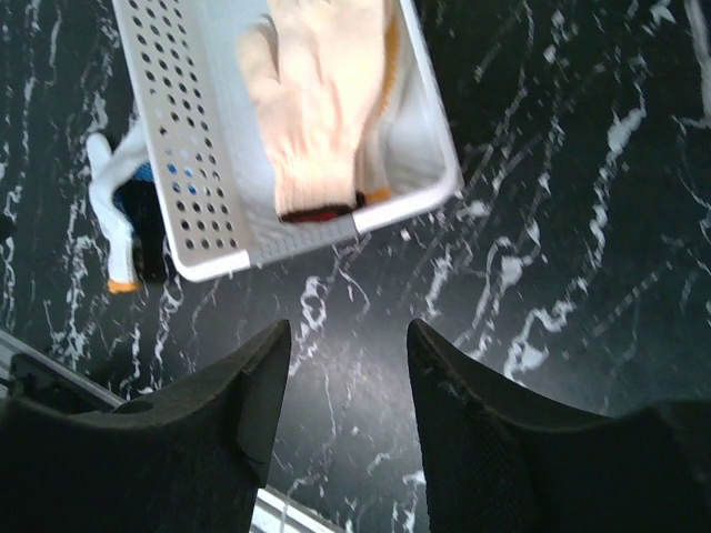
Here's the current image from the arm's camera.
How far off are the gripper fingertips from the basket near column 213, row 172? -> 272 mm
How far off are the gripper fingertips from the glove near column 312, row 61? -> 235 mm
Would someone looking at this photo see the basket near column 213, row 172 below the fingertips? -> no
